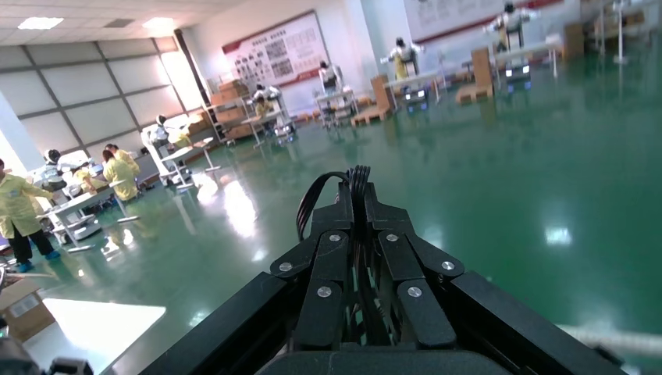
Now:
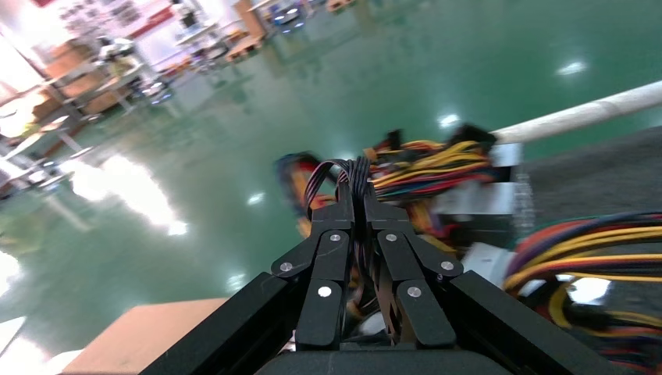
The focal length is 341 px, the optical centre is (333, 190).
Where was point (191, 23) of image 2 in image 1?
[330, 86]
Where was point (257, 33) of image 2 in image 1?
[384, 106]
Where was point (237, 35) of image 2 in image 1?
[365, 102]
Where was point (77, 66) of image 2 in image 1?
[233, 100]
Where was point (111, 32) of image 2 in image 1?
[265, 79]
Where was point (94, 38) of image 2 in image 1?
[252, 82]
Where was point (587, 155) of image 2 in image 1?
out of view
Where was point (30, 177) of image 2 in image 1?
[172, 178]
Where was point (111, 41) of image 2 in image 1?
[264, 87]
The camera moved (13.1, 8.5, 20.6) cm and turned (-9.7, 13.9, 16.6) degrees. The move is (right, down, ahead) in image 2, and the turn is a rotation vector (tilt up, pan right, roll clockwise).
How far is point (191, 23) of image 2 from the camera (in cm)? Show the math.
Match in image 1: (330, 86)
Lens distortion: small
With the camera's turn undone = (330, 86) rotated by (9.7, -13.9, -16.6) degrees = (200, 32)
Disparity in x = 200 - 191 = 9 px, too small to triangulate
Depth: about 729.4 cm
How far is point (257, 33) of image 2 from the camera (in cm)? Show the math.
Match in image 1: (384, 106)
Lens distortion: small
With the camera's turn undone = (384, 106) rotated by (9.7, -13.9, -16.6) degrees = (266, 42)
Disparity in x = 266 - 257 = 9 px, too small to triangulate
Depth: about 710.7 cm
